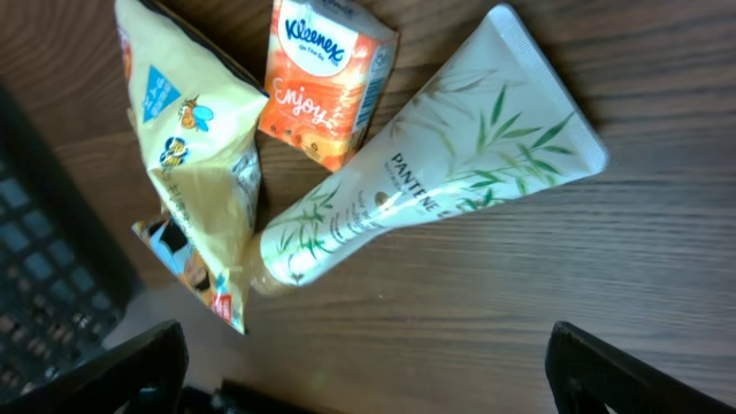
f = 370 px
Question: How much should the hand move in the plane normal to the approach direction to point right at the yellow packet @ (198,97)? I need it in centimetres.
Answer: left: 8.0 / up: 4.4

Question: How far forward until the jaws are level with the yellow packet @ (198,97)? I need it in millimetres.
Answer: 111

